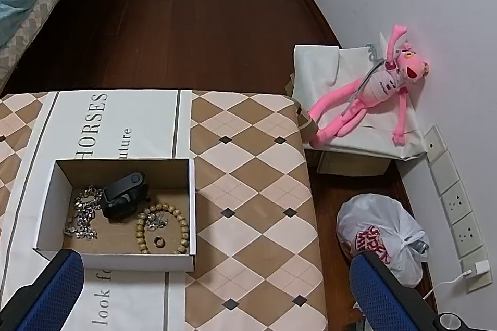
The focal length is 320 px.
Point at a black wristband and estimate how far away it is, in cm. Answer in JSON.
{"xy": [125, 198], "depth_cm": 38.7}
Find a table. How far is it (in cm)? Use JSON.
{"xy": [255, 224], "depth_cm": 41.0}
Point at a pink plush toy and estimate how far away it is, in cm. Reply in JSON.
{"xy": [370, 93], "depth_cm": 83.1}
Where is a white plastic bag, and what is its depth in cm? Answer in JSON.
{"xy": [380, 239], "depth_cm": 65.4}
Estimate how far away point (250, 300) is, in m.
0.353
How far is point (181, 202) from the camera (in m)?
0.419
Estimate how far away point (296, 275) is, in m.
0.371
